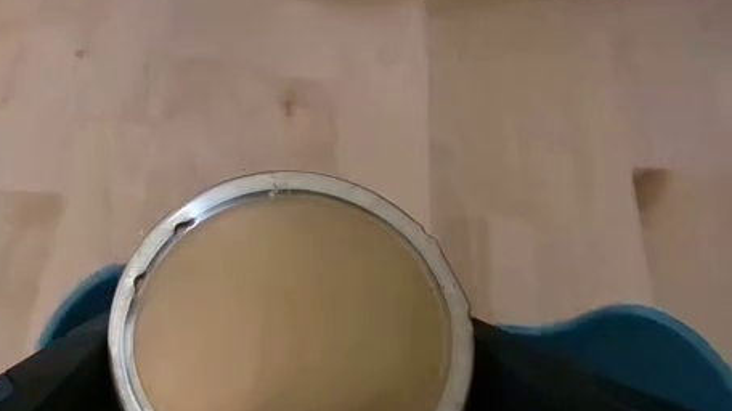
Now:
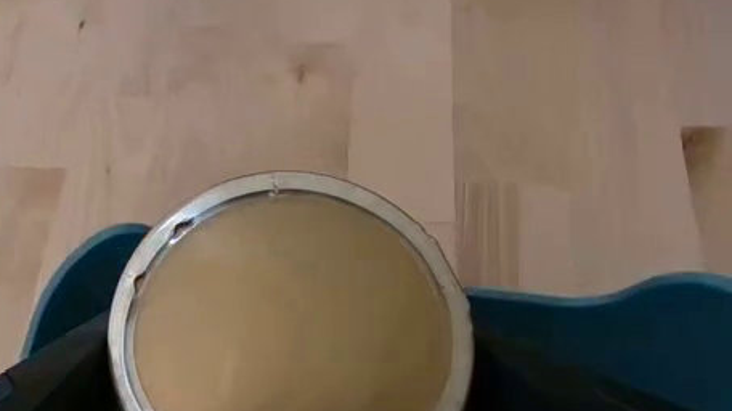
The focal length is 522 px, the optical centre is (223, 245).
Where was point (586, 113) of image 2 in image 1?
[549, 152]
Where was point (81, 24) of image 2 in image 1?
[78, 54]
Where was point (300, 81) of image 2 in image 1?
[289, 114]
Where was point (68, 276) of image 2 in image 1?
[75, 305]
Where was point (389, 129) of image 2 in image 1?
[370, 163]
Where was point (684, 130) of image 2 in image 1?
[636, 171]
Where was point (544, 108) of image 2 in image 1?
[512, 147]
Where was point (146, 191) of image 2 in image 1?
[141, 218]
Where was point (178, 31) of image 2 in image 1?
[172, 64]
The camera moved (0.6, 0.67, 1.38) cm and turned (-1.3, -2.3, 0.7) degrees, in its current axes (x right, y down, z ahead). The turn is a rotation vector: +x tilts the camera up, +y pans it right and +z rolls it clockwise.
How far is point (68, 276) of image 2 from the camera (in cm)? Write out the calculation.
In image 1: (75, 305)
Lens distortion: small
Corrected for the turn = (75, 305) rotated by (1.3, 2.3, -0.7) degrees = (98, 294)
Parallax in x = 98 - 68 = 30 px
Pixels from centre = 98 - 223 = -125 px
Depth = (focal length * move right - pixels from centre * move ahead) / parallax = (522 * 0.6 - (-125) * 1.38) / 30 = (313.2 - (-172.5)) / 30 = 485.7 / 30 = 16.2 cm
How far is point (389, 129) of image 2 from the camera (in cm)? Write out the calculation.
In image 1: (370, 163)
Lens distortion: small
Corrected for the turn = (370, 163) rotated by (1.3, 2.3, -0.7) degrees = (392, 148)
Parallax in y = 148 - 129 = 19 px
Pixels from centre = 148 - 245 = -97 px
Depth = (focal length * move down - pixels from centre * move ahead) / parallax = (522 * 0.67 - (-97) * 1.38) / 19 = (349.74 - (-133.86)) / 19 = 483.6 / 19 = 25.5 cm
